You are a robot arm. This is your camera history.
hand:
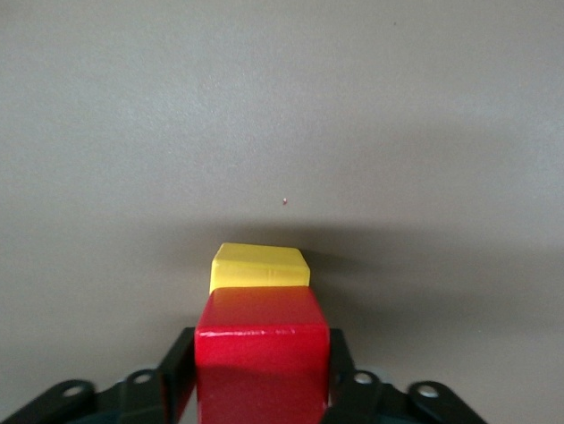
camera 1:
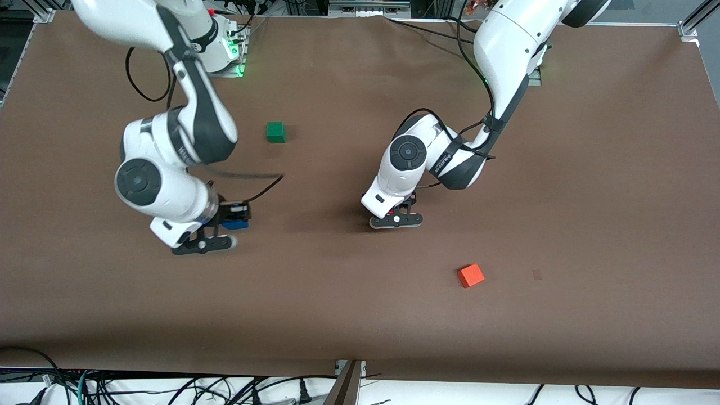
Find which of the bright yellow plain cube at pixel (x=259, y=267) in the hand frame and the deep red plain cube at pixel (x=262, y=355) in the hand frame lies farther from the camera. bright yellow plain cube
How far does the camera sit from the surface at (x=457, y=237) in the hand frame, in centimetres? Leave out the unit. 22
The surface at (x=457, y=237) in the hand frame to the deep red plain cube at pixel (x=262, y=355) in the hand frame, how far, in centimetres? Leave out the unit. 16
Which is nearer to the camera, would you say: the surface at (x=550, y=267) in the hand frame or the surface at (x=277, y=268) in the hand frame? surface at (x=277, y=268) in the hand frame
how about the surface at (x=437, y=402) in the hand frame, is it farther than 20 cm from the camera no
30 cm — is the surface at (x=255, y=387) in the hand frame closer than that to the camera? yes
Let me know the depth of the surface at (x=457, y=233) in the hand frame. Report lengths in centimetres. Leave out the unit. 22
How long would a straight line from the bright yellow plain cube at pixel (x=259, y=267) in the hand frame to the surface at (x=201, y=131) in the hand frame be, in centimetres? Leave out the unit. 9
